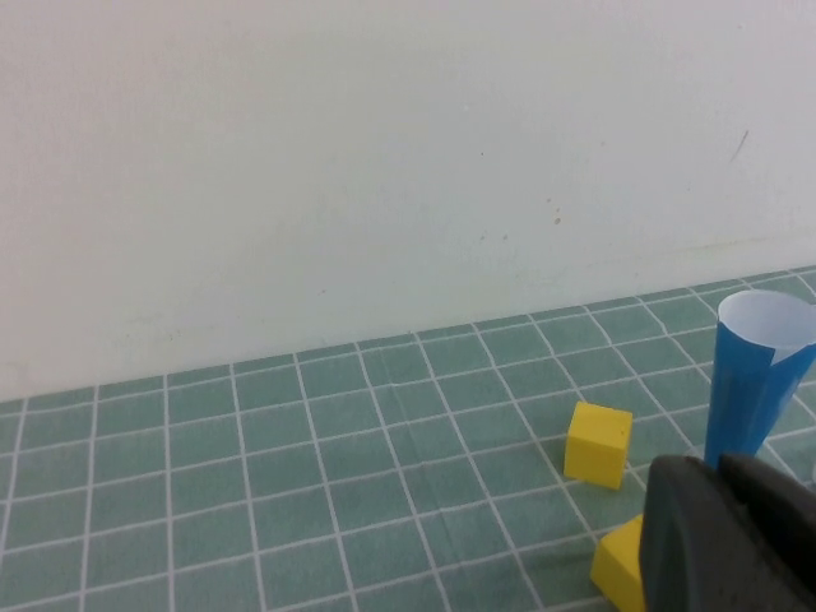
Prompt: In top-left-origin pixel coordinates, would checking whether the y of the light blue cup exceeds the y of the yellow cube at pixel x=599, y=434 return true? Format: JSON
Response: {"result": "no"}

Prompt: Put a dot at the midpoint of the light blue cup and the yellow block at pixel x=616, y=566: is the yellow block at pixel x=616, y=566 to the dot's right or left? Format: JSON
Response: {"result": "left"}

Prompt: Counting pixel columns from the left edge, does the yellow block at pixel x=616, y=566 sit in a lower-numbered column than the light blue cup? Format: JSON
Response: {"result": "yes"}

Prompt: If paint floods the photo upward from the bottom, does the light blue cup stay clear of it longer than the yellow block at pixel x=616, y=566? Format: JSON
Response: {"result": "yes"}

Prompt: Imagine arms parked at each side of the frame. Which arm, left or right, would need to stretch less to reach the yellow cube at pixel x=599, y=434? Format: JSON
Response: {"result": "right"}

